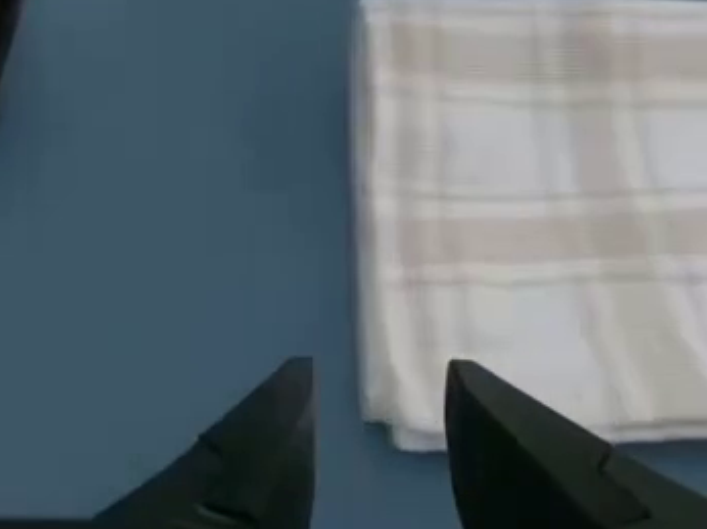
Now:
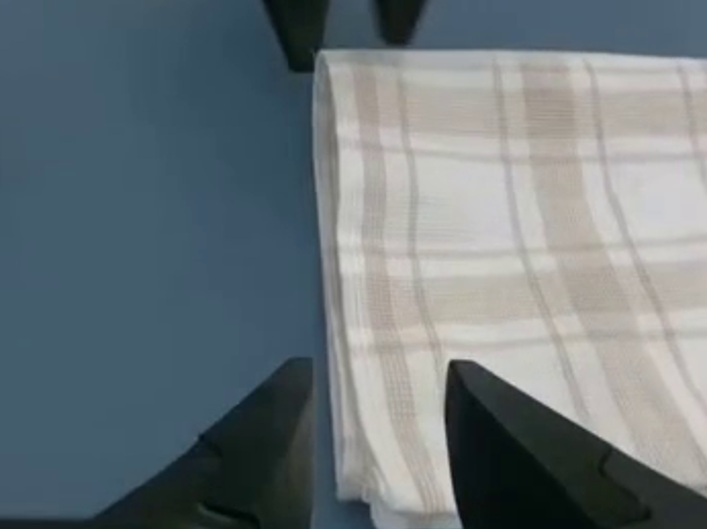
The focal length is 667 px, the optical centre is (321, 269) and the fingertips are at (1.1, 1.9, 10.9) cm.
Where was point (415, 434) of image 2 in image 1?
[436, 364]
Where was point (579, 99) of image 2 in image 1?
[618, 44]
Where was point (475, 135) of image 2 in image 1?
[509, 81]
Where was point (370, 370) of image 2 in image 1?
[397, 305]
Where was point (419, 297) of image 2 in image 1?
[447, 237]
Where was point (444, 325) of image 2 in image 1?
[470, 265]
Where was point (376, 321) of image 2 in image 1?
[405, 260]
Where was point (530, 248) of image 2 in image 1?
[557, 193]
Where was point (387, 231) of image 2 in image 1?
[418, 175]
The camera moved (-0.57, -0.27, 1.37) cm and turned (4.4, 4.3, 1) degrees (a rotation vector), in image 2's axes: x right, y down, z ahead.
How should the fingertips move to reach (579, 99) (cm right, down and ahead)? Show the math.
Match in image 1: (618, 44)
Lens distortion: small
Without the rotation = (618, 44) rotated by (-4.4, -4.3, -1) degrees = (551, 101)
Parallax in x = 551 - 579 = -28 px
Pixels from centre = 551 - 321 = 230 px
Depth = (focal length * move right - pixels from centre * move ahead) / parallax = (667 * (-0.57) - 230 * 1.37) / (-28) = (-380.19 - 315.1) / (-28) = -695.29 / (-28) = 24.8 cm
Right of the camera = (x - centre x) * depth / focal length = (579 - 321) * 24.8 / 667 = 9.6 cm
Down from the camera = (y - centre y) * depth / focal length = (99 - 269) * 24.8 / 667 = -6.3 cm
From the fingertips = (right, down, depth) - fingertips = (9.6, -6.3, 24.8) - (1.1, 1.9, 10.9) = (8.5, -8.2, 13.9) cm
Would closing now pinch that exact spot? no
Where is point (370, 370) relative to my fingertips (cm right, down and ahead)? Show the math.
Match in image 1: (397, 305)
Lens distortion: small
Without the rotation = (397, 305) rotated by (-4.4, -4.3, -1) degrees = (348, 355)
Parallax in x = 348 - 370 = -22 px
Pixels from centre = 348 - 321 = 27 px
Depth = (focal length * move right - pixels from centre * move ahead) / parallax = (667 * (-0.57) - 27 * 1.37) / (-22) = (-380.19 - 36.99) / (-22) = -417.18 / (-22) = 19.0 cm
Right of the camera = (x - centre x) * depth / focal length = (370 - 321) * 19.0 / 667 = 1.4 cm
Down from the camera = (y - centre y) * depth / focal length = (370 - 269) * 19.0 / 667 = 2.9 cm
From the fingertips = (right, down, depth) - fingertips = (1.4, 2.9, 19.0) - (1.1, 1.9, 10.9) = (0.3, 1.0, 8.1) cm
Would closing now pinch that exact spot? no
